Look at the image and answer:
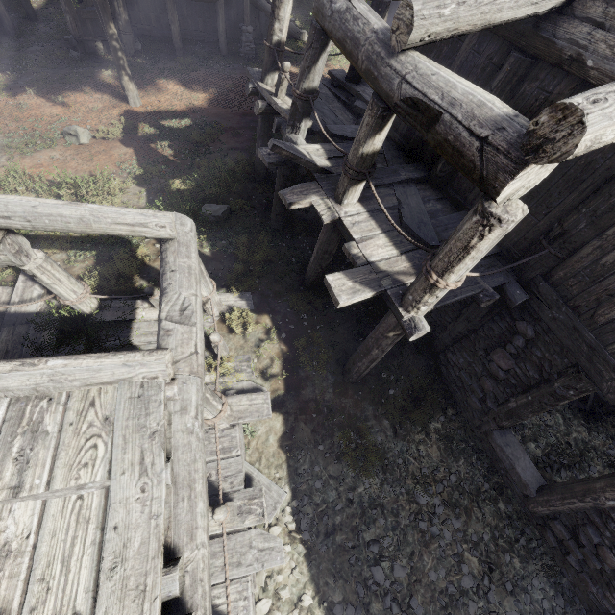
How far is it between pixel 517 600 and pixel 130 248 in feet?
36.8

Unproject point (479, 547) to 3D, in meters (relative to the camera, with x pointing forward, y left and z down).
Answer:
(6.03, -3.36, 4.70)

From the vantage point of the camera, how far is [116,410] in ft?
9.49

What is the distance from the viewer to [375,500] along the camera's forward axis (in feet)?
20.0

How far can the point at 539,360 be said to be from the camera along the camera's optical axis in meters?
4.99

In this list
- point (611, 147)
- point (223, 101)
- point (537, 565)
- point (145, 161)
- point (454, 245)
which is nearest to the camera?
point (454, 245)

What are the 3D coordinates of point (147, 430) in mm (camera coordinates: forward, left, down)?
(2855, 1486, 1147)

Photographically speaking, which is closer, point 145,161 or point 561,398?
point 561,398

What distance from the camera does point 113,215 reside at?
4195 millimetres

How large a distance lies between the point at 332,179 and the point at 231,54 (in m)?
16.2

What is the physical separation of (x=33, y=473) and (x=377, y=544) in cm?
566

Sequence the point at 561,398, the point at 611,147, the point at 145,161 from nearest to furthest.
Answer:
1. the point at 611,147
2. the point at 561,398
3. the point at 145,161

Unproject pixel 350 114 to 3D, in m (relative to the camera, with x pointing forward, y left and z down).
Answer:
(7.67, -1.07, -4.81)

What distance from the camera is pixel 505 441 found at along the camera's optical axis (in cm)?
599

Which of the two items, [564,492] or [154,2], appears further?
[154,2]

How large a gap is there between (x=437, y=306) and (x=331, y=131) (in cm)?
449

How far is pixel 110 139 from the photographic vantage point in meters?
10.7

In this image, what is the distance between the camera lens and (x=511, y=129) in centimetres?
265

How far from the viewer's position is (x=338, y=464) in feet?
20.5

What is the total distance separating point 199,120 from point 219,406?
38.8ft

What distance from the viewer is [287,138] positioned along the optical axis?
650 cm

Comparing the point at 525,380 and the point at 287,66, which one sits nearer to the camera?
the point at 525,380

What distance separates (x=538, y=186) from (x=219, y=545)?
6.94 metres
